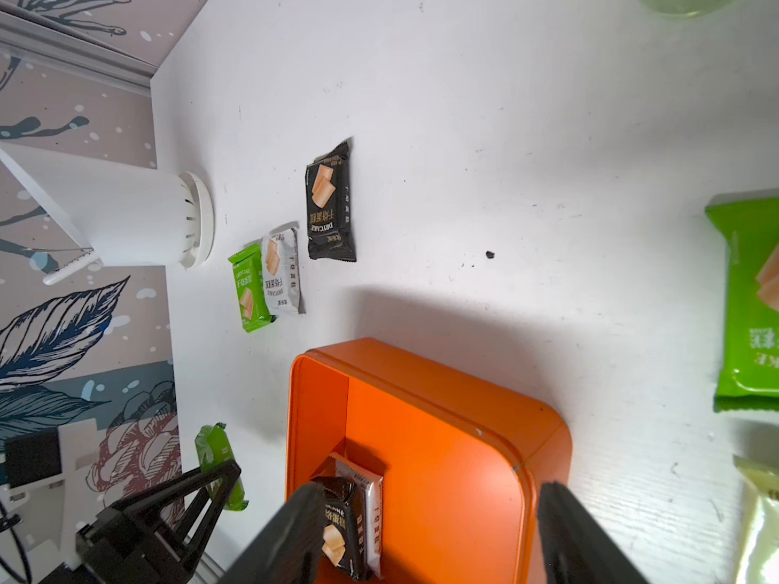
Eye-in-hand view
Gripper needs to go left or right to reach the paler packet at pixel (373, 507)?
[A] right [B] left
[B] left
Measured only along the gripper's pointing direction, how far away from the fingertips is the paler packet at pixel (373, 507)?
[A] 1.6 cm [B] 11.7 cm [C] 3.1 cm [D] 6.0 cm
[B] 11.7 cm
